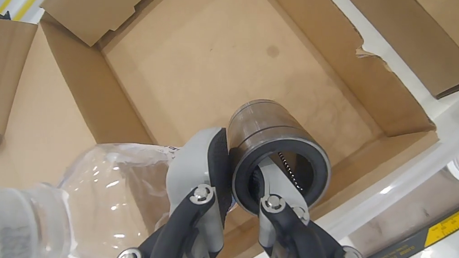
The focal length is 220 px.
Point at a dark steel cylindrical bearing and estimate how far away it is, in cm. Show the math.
Position in the image: (261, 129)
Edges: (230, 159), (324, 150)
Apparent size = √((324 - 230)² + (159 - 150)²) = 94 px
Actual size ≈ 5.1 cm
Depth = focal length × actual size / apparent size = 220 × 5.1 / 94 = 11.9 cm
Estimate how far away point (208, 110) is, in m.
0.24
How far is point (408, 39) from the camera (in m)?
0.17
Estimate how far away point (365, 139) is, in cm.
19.8
